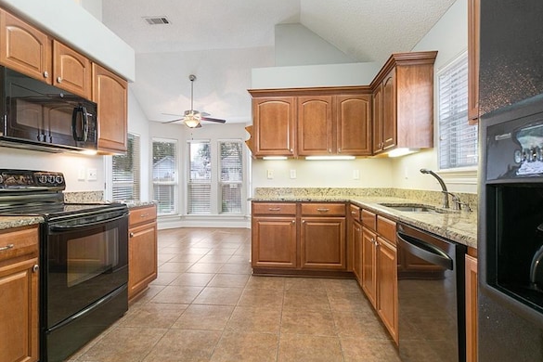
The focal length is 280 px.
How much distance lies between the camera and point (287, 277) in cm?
330

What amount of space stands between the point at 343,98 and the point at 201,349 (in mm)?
2991

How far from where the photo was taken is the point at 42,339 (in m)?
1.58

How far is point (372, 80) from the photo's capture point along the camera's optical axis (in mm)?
3598

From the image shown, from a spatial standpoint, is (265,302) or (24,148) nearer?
(24,148)

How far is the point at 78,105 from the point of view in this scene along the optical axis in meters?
2.16

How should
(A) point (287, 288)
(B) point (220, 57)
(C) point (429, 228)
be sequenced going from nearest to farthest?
(C) point (429, 228)
(A) point (287, 288)
(B) point (220, 57)

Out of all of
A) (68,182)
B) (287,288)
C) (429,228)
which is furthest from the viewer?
(287,288)

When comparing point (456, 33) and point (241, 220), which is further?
point (241, 220)

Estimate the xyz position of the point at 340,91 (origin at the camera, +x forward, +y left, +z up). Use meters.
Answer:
(3.47, -0.85, 1.11)

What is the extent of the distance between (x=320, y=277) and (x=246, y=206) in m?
3.73

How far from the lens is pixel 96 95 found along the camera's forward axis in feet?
8.01

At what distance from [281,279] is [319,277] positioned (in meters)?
0.45

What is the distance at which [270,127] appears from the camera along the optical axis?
353cm

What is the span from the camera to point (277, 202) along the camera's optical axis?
3293mm

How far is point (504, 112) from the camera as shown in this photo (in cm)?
61

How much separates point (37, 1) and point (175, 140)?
4.90 metres

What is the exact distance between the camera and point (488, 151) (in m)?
0.66

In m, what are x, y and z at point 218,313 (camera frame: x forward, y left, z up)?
(2.41, 0.45, -1.12)

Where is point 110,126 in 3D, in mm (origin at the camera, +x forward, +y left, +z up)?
(2628, 1522, 516)

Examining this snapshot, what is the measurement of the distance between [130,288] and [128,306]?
0.51 feet

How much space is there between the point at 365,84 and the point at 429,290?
303cm

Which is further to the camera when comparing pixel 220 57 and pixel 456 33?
pixel 220 57
